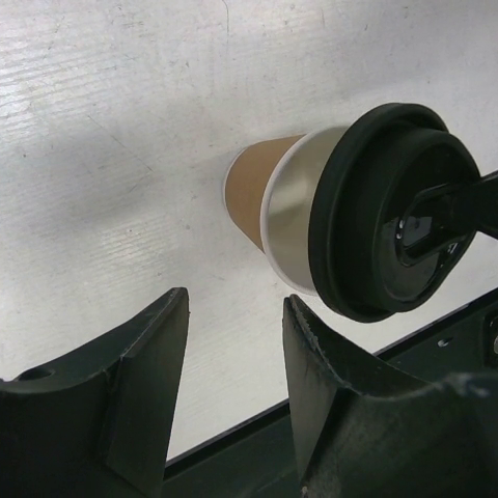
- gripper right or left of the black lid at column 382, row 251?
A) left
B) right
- A
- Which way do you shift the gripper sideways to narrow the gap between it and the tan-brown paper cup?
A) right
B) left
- A
